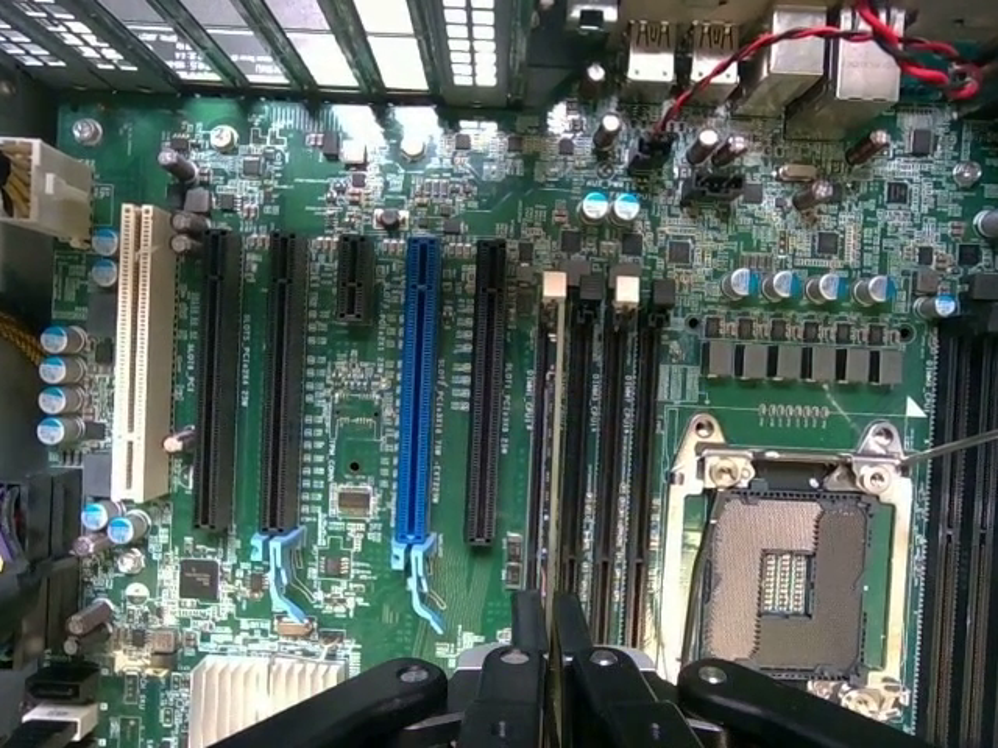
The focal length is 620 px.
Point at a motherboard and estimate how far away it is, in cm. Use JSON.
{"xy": [462, 362], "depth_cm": 19.0}
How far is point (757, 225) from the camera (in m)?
0.189
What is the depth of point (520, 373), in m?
0.190
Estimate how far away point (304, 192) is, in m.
0.189
